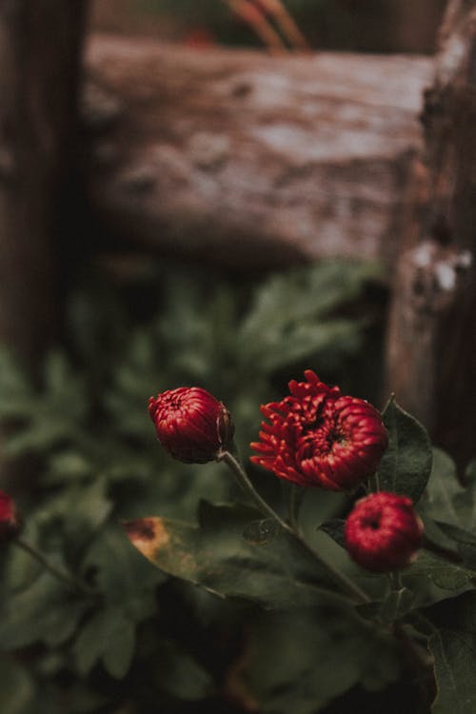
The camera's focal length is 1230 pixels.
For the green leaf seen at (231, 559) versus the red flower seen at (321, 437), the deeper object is the green leaf.
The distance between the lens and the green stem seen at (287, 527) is 37 cm.
